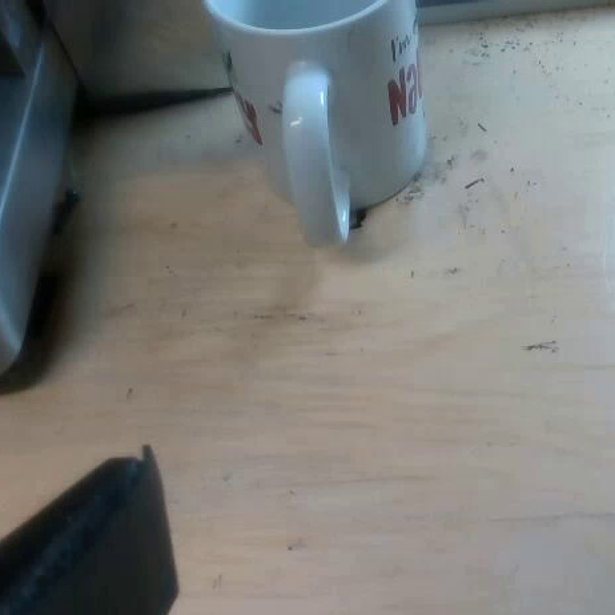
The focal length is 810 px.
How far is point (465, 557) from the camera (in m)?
0.276
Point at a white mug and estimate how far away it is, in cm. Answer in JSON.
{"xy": [333, 100], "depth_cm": 31.4}
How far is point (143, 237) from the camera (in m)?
0.373
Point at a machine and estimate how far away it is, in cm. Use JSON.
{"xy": [7, 200], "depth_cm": 32.1}
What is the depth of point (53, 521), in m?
0.079
